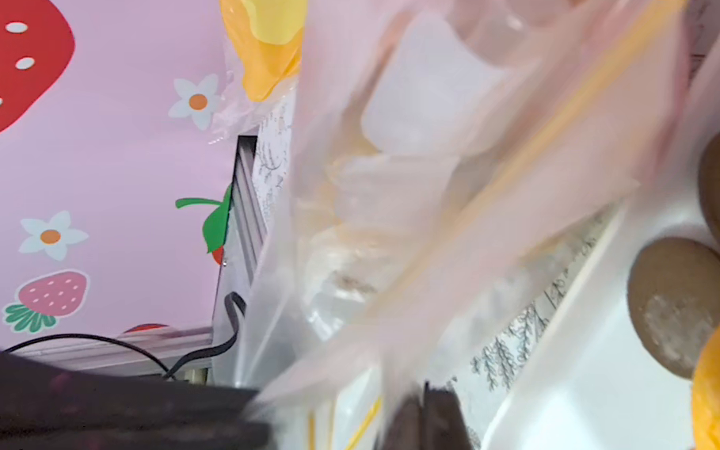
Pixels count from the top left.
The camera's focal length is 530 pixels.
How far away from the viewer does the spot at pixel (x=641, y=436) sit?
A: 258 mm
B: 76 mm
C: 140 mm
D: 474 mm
C: 140 mm
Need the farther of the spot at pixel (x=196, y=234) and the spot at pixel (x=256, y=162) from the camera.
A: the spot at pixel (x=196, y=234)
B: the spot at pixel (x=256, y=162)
A: the spot at pixel (x=196, y=234)
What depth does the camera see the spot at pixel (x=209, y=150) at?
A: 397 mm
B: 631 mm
B: 631 mm
